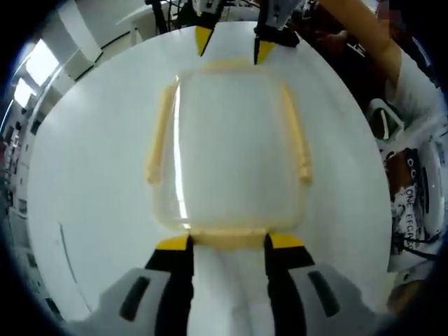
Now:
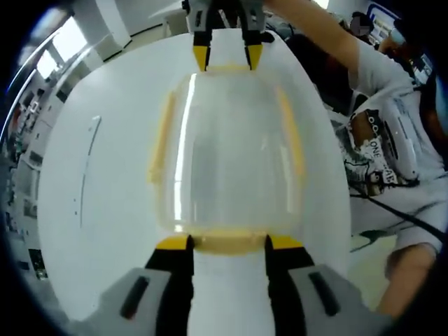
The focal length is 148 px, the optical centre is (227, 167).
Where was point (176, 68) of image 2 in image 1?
[135, 131]
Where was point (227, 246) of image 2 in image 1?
moved
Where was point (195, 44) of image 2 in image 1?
moved
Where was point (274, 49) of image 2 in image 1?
[308, 60]
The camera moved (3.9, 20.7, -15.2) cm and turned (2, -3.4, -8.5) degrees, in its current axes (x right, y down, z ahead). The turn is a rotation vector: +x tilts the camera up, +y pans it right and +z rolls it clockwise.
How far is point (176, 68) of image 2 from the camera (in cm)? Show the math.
Same point in image 1: (135, 131)
Lens distortion: too large to triangulate
Estimated depth ~ 30.9 cm
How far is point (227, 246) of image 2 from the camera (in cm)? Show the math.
Same point in image 1: it moved, so can't triangulate
Estimated depth ~ 10.8 cm
